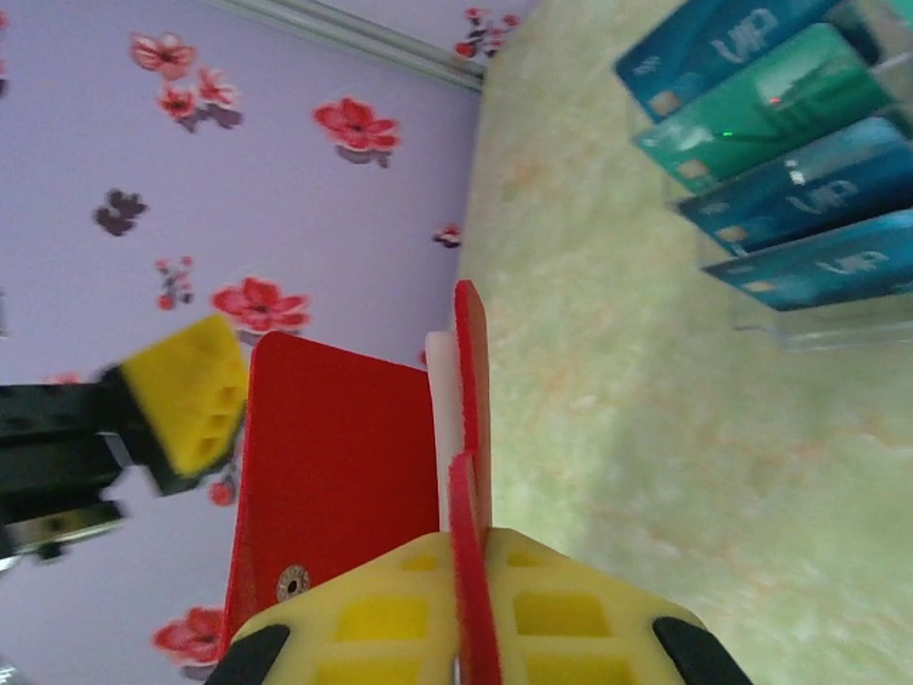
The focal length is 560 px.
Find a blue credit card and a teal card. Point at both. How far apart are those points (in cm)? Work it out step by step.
Blue credit card: at (853, 263), depth ≈ 20.9 cm
Teal card: at (809, 89), depth ≈ 18.5 cm
Difference across the image ≈ 6.4 cm
Depth difference = 20.9 − 18.5 = 2.4 cm
Straight-line distance = √(difference across the image² + depth difference²) = √(6.4² + 2.4²) = 6.8 cm
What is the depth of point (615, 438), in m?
0.370
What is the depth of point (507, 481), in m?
0.494
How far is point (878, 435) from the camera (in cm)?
22.1
